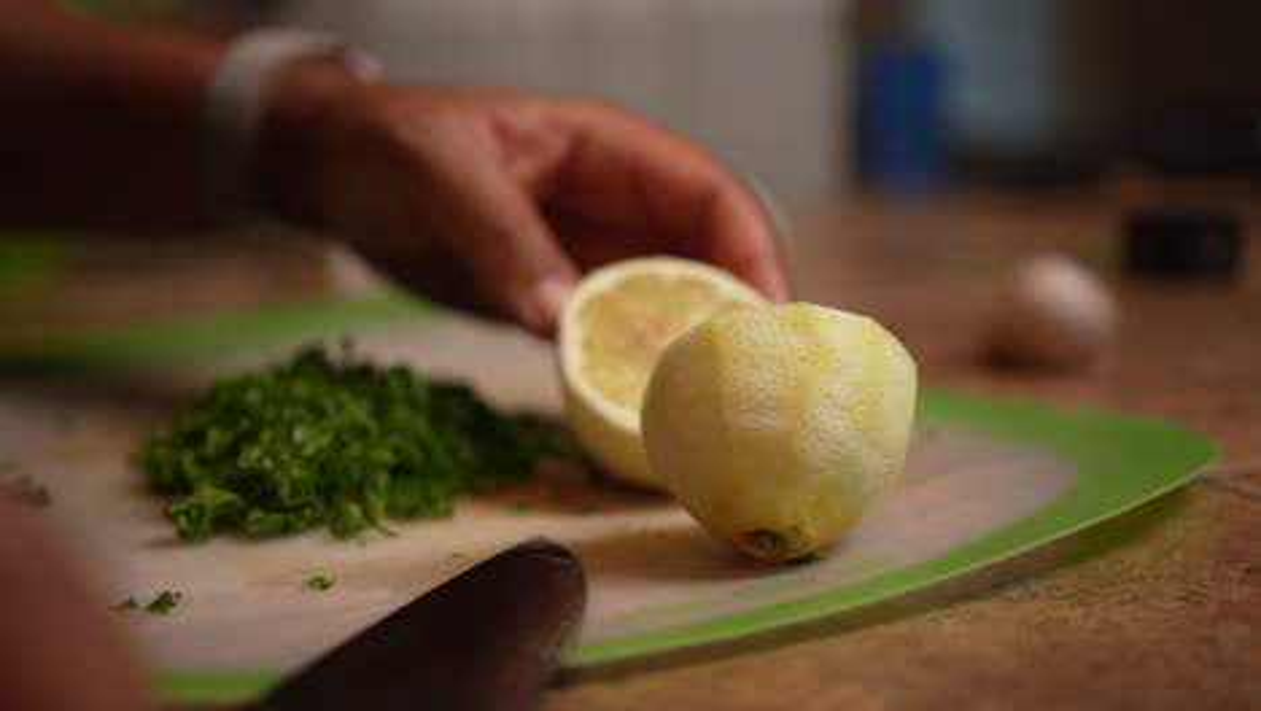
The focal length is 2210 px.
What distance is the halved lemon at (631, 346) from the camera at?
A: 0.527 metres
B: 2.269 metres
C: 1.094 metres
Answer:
A: 0.527 metres
